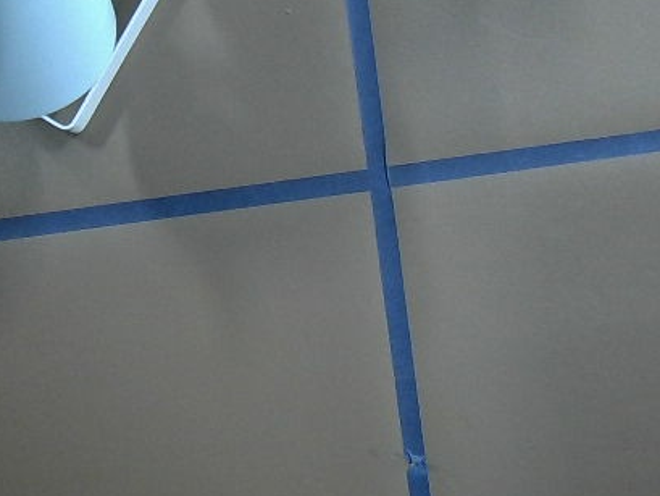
For this image, determine the depth of the spot at (x=102, y=420). (Unit: mm) Tell me briefly.

345 mm, roughly.

For this image, determine the depth of the spot at (x=96, y=225). (Unit: mm) Tell me briefly.

344 mm, roughly.

For this image, determine the depth of the spot at (x=183, y=68). (Unit: mm) Tell me briefly.

344 mm, roughly.

For this image, determine the depth of the spot at (x=330, y=348). (Unit: mm) Tell me briefly.

347 mm, roughly.

For this image, determine the depth of the spot at (x=262, y=31). (Unit: mm) Tell me briefly.

344 mm, roughly.

For this image, determine the depth of the spot at (x=313, y=58). (Unit: mm) Tell me briefly.

345 mm, roughly.

